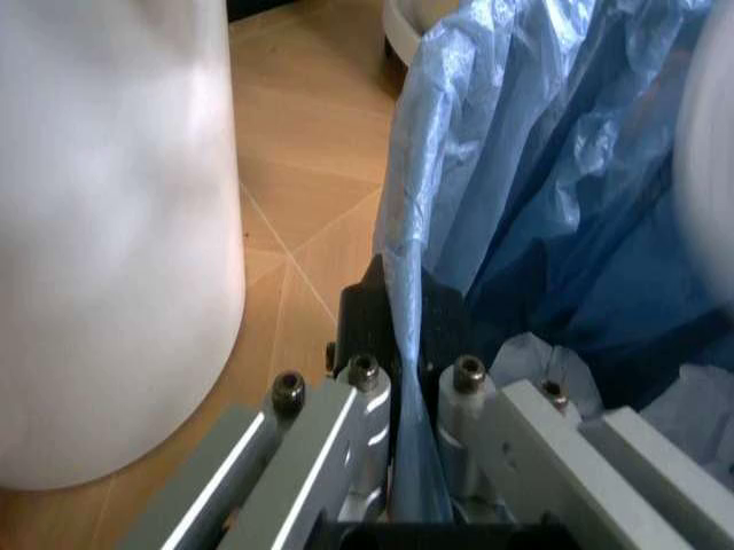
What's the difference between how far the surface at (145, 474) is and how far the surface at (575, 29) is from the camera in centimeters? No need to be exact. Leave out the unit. 23
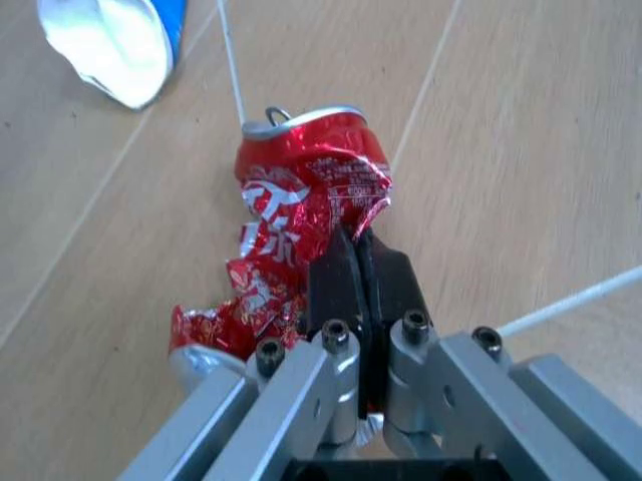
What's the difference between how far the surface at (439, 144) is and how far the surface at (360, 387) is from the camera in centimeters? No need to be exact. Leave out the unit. 7
